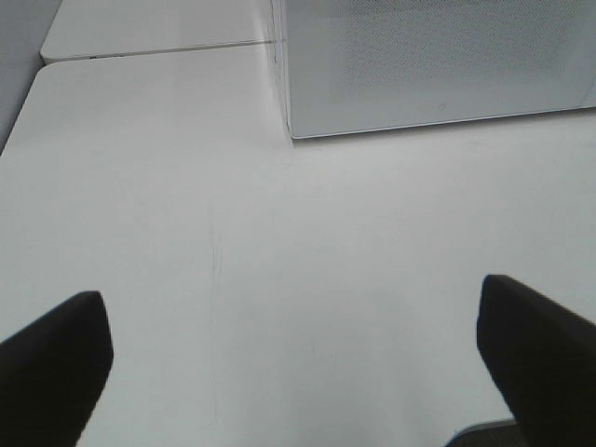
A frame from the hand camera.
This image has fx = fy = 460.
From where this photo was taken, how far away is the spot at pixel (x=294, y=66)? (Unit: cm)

It's about 47.3 cm away.

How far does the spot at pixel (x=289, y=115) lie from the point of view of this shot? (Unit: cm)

The camera is 52.5 cm from the spot at pixel (x=289, y=115).

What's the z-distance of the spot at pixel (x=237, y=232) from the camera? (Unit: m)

The camera is 0.475 m from the spot at pixel (x=237, y=232).

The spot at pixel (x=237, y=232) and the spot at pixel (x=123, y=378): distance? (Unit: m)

roughly 0.169 m

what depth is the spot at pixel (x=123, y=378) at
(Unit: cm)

Roughly 37.6 cm from the viewpoint.

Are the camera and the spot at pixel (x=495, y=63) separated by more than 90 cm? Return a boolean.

False

